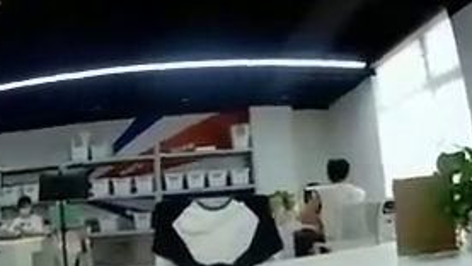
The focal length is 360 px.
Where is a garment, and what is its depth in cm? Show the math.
Pixel: (230, 237)
Edge pixels: (153, 237), (276, 231)
Apparent size = √((276 − 153)² + (237 − 231)²) = 123 px
True size ≈ 45.7 cm
Depth = focal length × true size ÷ apparent size = 360 × 45.7 ÷ 123 = 133.8 cm
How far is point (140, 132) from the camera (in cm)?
537.7
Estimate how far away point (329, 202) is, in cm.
299.9
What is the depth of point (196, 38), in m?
3.313
